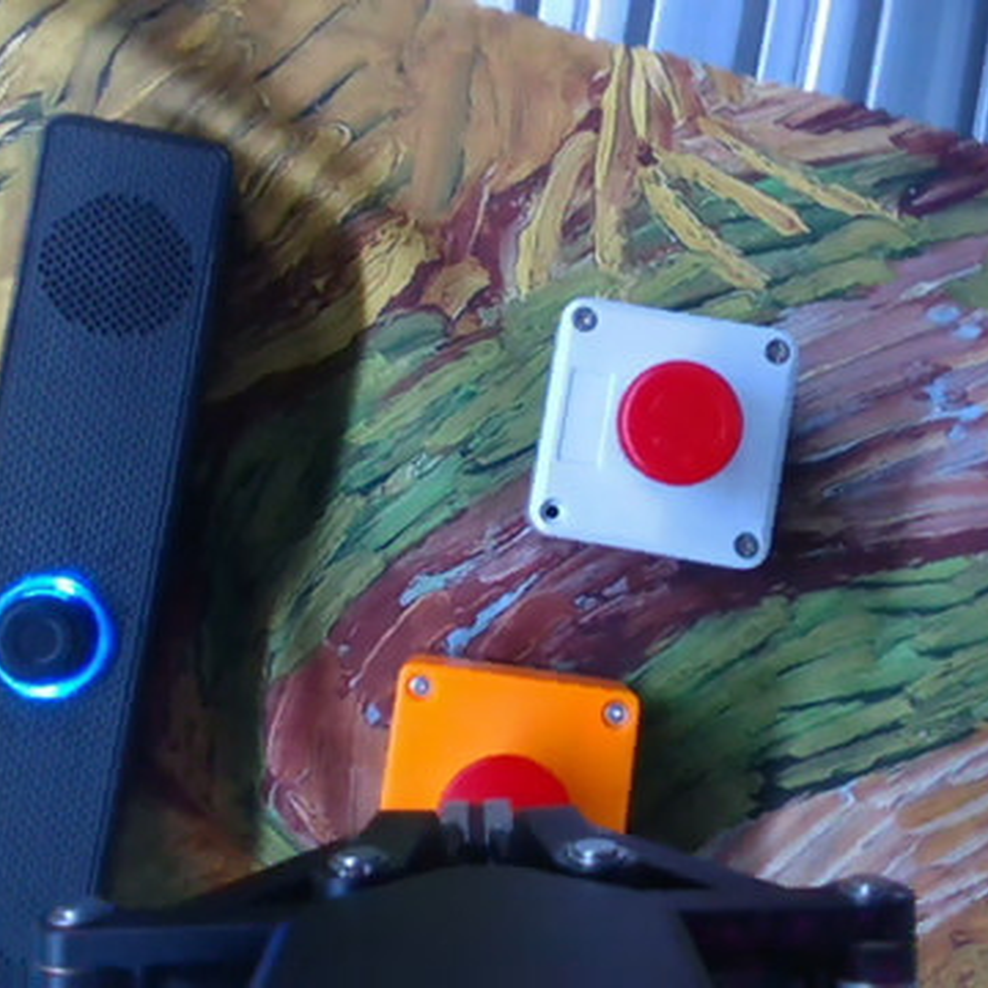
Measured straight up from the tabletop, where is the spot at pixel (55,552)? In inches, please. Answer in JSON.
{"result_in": 2.0}
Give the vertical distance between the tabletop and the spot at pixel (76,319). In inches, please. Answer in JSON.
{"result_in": 2.1}
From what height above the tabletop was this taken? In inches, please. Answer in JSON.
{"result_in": 16.7}
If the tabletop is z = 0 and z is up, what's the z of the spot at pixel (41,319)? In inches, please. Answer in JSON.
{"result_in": 2.1}
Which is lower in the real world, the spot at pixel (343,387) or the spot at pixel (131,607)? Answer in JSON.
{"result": "spot at pixel (343,387)"}
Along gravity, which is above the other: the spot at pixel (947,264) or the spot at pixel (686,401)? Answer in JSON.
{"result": "spot at pixel (686,401)"}
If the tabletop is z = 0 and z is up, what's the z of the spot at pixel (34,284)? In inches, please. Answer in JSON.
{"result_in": 2.1}
